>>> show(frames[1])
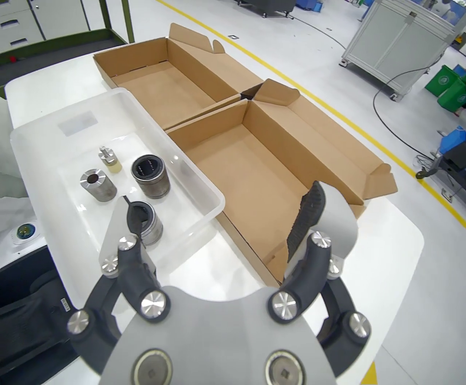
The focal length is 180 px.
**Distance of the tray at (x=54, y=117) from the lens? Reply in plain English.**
Somewhere near 0.272m.

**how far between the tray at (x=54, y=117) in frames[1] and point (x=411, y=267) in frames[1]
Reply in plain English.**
0.734m or so.

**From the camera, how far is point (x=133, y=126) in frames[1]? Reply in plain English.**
Roughly 0.384m.

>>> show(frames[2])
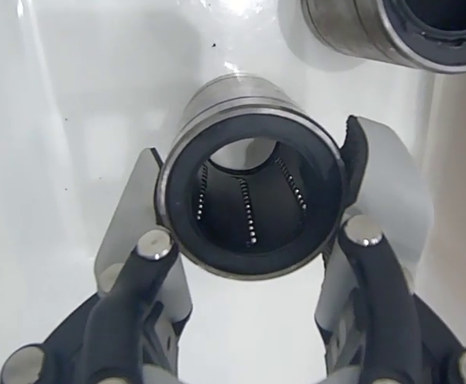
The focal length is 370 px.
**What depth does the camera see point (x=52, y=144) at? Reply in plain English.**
Somewhere near 0.164m.

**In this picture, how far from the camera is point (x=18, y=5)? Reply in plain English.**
Depth: 0.140m.

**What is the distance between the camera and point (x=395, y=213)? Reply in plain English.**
I'd say 0.093m.

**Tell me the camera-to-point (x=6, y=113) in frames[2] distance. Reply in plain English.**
Close to 0.155m.

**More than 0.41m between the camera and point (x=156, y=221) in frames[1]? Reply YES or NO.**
NO.

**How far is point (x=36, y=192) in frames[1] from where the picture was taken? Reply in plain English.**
Looks like 0.213m.

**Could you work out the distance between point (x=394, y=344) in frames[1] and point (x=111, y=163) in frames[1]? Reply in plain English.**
Straight line: 1.405m.

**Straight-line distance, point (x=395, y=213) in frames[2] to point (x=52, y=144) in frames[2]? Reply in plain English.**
The distance is about 0.140m.

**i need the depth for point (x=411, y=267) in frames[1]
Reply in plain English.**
It's about 0.333m away.

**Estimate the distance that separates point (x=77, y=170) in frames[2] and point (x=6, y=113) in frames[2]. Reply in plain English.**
My estimate is 0.035m.

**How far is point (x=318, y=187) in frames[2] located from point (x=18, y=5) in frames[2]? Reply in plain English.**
Roughly 0.132m.

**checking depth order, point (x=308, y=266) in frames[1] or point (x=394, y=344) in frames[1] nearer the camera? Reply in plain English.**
That would be point (x=308, y=266) in frames[1].

